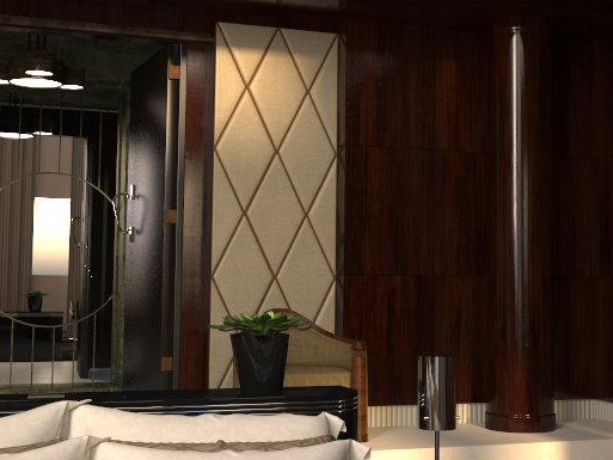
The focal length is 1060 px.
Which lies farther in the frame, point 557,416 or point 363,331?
point 557,416

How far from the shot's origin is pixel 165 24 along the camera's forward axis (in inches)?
195

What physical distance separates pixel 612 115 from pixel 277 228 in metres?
1.77

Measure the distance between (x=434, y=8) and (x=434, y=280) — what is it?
1.28 metres

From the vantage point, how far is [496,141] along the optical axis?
4.91 meters

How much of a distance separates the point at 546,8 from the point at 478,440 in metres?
1.96

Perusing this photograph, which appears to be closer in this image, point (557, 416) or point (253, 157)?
point (253, 157)

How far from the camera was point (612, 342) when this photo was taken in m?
5.17

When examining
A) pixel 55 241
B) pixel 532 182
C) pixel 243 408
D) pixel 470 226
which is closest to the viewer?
pixel 243 408

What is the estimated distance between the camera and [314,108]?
504 cm

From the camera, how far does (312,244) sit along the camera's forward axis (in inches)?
196

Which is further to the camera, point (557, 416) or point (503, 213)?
point (557, 416)

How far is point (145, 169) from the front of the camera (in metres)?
5.33

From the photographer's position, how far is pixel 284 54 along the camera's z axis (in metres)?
4.99

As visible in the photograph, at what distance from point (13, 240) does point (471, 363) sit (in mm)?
2925

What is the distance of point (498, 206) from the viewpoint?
4879mm

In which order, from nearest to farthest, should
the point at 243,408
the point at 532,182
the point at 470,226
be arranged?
the point at 243,408
the point at 532,182
the point at 470,226

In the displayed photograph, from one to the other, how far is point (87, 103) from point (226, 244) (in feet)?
7.12

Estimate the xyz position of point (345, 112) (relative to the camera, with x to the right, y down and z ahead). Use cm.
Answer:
(19, -55, 497)

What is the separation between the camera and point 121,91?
6.50 meters

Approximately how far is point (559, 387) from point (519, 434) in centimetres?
63

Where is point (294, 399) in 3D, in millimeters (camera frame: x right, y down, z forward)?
(-28, 414, 2608)

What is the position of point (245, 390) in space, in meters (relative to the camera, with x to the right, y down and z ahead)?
(-0.15, 0.40, 2.68)
